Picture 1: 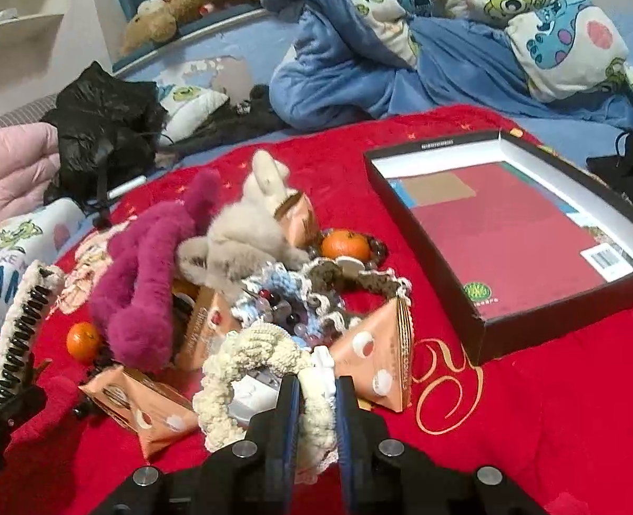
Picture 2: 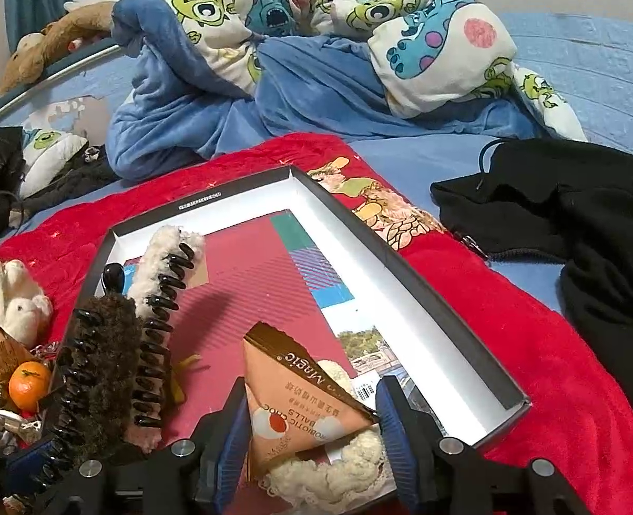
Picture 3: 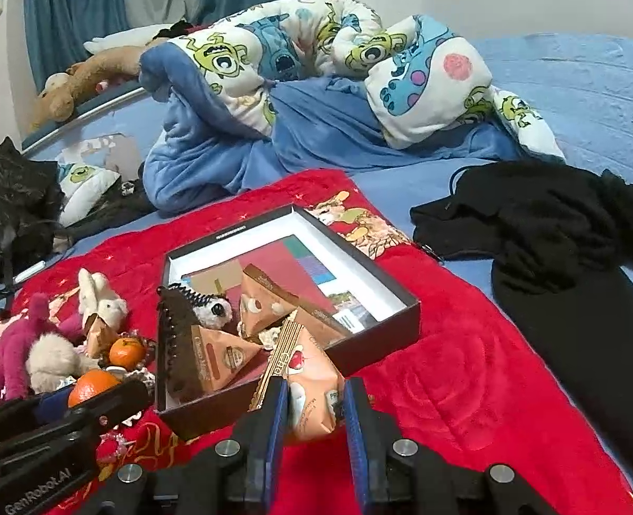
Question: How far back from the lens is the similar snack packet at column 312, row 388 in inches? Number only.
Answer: 4.5

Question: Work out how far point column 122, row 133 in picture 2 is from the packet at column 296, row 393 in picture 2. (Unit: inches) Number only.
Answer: 31.0

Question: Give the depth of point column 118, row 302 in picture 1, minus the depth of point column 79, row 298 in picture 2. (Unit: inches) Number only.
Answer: 1.2

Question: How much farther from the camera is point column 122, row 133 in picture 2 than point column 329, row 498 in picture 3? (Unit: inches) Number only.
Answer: 19.1

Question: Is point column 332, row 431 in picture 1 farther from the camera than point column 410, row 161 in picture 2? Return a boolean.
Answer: false

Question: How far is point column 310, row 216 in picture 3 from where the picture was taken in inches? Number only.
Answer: 17.6

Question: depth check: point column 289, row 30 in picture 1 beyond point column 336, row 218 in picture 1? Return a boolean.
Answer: true

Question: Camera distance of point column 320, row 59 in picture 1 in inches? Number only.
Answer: 29.1

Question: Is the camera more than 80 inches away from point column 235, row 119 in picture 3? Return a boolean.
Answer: false

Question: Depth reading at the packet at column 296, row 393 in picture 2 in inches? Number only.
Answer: 3.7

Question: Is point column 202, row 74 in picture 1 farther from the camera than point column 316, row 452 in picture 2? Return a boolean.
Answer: true

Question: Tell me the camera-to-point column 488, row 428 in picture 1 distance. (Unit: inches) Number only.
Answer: 5.1

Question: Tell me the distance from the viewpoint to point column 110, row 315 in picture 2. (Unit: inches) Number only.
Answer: 4.5

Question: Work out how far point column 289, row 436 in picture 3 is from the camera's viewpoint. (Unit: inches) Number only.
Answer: 4.2

